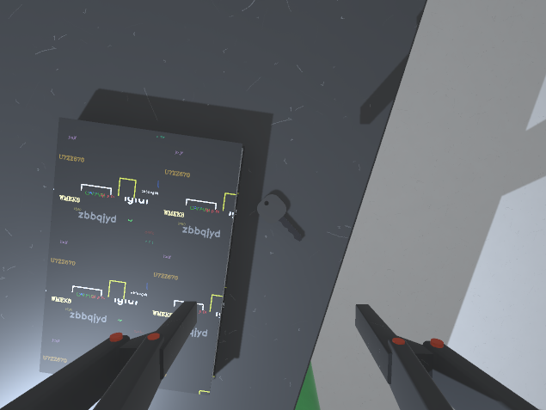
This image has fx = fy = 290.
Along the viewing direction, how far away is the key at (276,213)?
249 millimeters.
Tell me the distance between the camera and pixel (177,207).
232 millimeters.
Pixel (432,58) — depth?
1096 millimeters.
How much distance separates the camera from pixel (85,15)?
240 millimeters.
How much distance separates the camera from the book at (138,242)?
235 millimeters.
Which of pixel (213,107) and pixel (494,189) is the camera farther from?
Pixel (494,189).
What is the true 3D distance from the key at (276,213) to the book at (138,242)?
113 millimeters.
